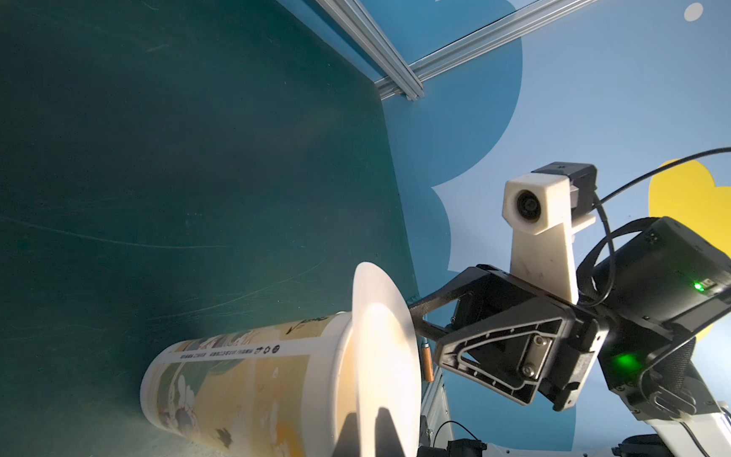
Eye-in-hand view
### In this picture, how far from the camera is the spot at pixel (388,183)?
63.5 cm or so.

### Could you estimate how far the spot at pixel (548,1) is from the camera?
Maybe 51.4 cm.

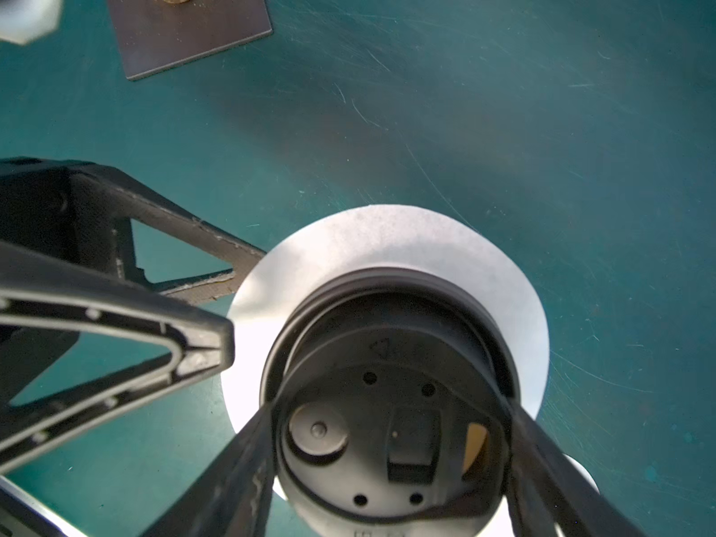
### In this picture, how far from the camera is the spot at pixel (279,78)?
28.8 cm or so.

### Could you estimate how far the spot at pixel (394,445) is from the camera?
Maybe 8.8 cm.

